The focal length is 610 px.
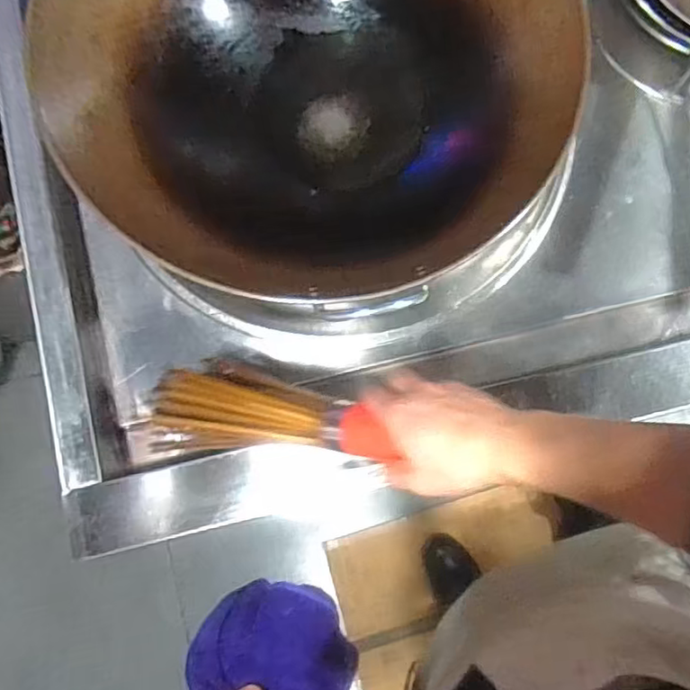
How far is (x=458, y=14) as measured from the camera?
0.665 m

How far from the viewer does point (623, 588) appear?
0.470m

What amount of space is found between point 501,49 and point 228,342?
42.7 cm

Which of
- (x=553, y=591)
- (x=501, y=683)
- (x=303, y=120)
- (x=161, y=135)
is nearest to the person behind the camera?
(x=501, y=683)

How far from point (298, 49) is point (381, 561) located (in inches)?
40.98

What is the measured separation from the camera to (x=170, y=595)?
141.3 cm

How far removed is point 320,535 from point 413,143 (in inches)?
38.21

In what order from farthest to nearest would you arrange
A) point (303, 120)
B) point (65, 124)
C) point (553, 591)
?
point (303, 120) → point (65, 124) → point (553, 591)

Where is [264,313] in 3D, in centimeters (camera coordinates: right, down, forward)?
(-7.7, -3.0, 67.5)

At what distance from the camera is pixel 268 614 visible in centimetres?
43.2

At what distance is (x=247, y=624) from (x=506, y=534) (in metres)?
0.972

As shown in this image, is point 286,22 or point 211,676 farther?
point 286,22

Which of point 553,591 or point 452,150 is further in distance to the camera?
point 452,150

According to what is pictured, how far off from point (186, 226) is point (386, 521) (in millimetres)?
929

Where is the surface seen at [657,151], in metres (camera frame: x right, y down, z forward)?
(0.373, -0.226, 0.688)

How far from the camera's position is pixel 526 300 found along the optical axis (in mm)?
676

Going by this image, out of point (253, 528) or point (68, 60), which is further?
point (253, 528)

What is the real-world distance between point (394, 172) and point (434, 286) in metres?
0.132

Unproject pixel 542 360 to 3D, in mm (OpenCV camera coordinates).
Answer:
(233, 20, 674)

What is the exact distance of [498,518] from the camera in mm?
1288

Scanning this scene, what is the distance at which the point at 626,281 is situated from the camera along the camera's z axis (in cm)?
66.3

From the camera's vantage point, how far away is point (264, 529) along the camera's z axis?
4.548 ft

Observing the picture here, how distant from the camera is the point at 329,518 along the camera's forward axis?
4.551 ft
